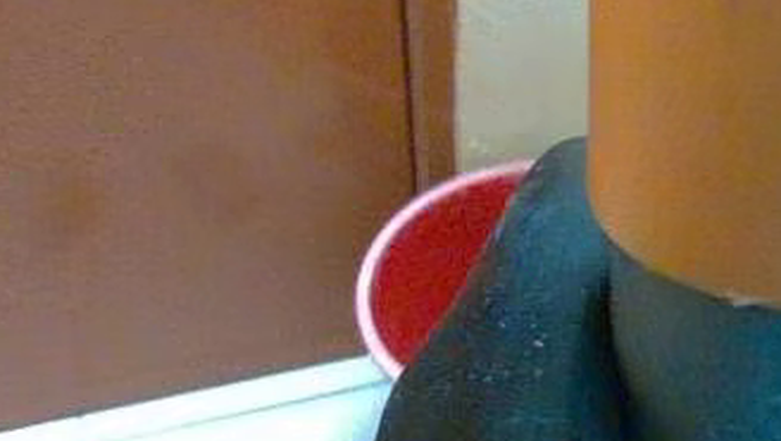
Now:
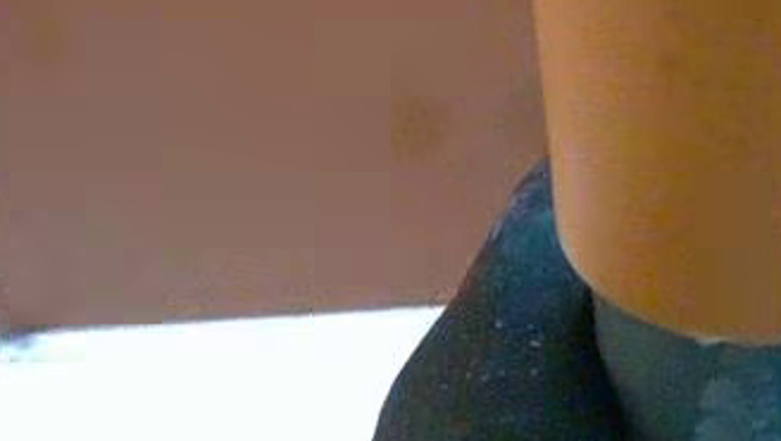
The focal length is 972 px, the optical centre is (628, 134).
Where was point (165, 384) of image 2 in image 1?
out of view
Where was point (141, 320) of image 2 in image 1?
out of view
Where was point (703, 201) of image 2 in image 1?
moved
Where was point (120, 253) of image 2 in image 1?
out of view
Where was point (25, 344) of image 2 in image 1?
out of view
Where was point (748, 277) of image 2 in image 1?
moved
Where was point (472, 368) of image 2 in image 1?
on the gripper
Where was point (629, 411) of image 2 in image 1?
on the gripper
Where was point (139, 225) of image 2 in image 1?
out of view
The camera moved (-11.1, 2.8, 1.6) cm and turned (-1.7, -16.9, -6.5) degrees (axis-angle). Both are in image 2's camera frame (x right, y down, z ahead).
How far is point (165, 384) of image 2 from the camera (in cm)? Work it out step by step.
Match in image 1: out of view, so can't triangulate
Depth by eye: about 93.9 cm
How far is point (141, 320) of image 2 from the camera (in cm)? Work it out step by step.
Match in image 1: out of view, so can't triangulate
Depth by eye: about 95.9 cm
